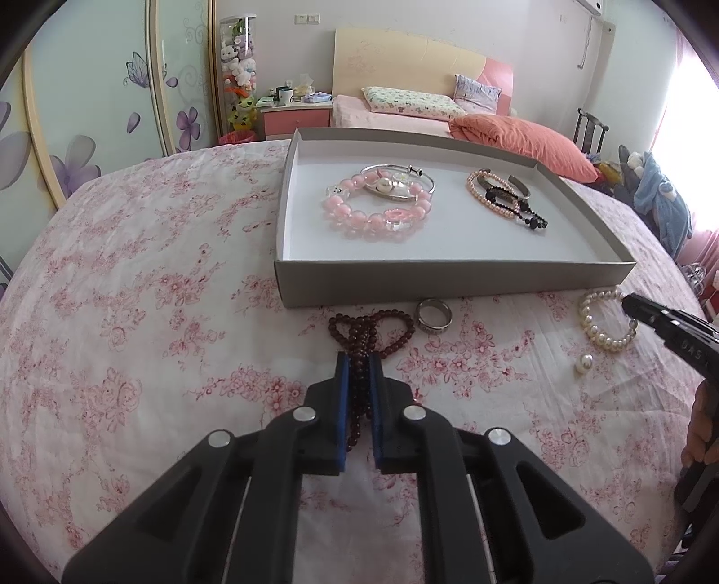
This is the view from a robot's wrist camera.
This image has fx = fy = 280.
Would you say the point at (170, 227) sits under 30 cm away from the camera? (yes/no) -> Yes
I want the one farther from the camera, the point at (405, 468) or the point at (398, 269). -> The point at (398, 269) is the farther one.
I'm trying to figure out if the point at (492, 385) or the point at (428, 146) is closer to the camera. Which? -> The closer one is the point at (492, 385).
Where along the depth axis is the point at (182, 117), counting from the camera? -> Somewhere near 109.4 cm.
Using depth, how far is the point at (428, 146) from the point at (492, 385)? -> Around 26.6 cm, point to point.
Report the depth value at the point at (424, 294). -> The point at (424, 294) sits about 15.2 cm away.
